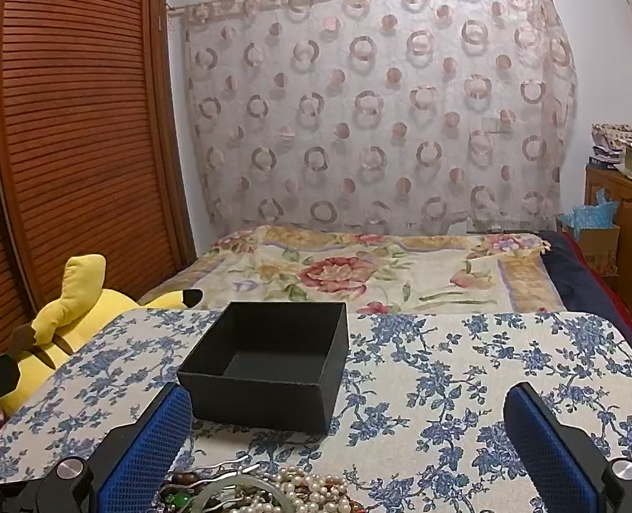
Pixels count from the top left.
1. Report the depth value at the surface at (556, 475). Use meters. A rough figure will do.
0.07 m.
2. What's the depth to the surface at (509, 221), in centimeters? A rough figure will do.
205 cm.
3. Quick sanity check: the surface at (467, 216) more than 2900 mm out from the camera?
No.
